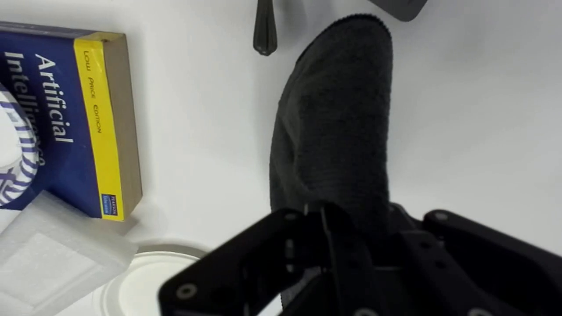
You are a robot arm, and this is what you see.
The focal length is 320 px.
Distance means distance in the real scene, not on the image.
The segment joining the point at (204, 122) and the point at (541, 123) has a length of 356mm.
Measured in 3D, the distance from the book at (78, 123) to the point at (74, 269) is 173mm.
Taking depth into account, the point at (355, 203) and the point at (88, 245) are 335mm apart.
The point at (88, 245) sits 344mm from the camera.
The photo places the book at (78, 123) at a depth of 300mm.
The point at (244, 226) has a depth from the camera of 403mm.
